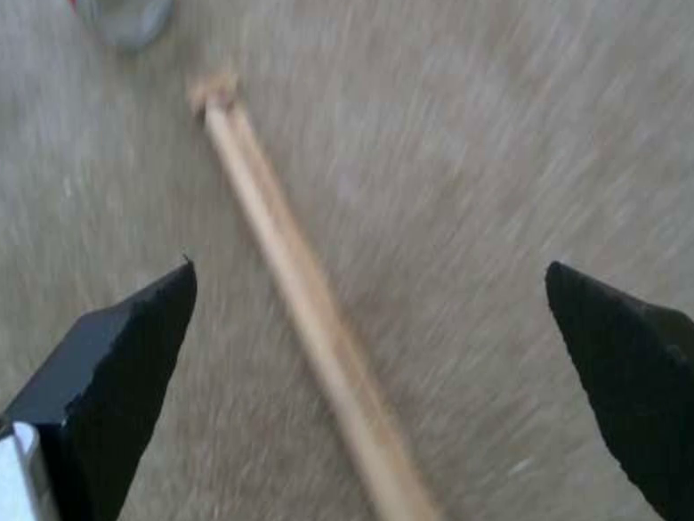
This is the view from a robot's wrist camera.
From where this photo was taken, how far away is the spot at 243,87?
22.8cm

Depth of the spot at 269,293 from the viewer?
18.7cm

What is the distance between the camera and the spot at 665,82?
22.0cm

How far is the spot at 564,165 located from the spot at 264,460?
16.9cm

What depth does the camera see the spot at 425,276 at?
18.7cm

which one is more distant the spot at 264,460 or the spot at 623,221
the spot at 623,221

So how far away from us is the spot at 564,165 in this picture?
20.5cm

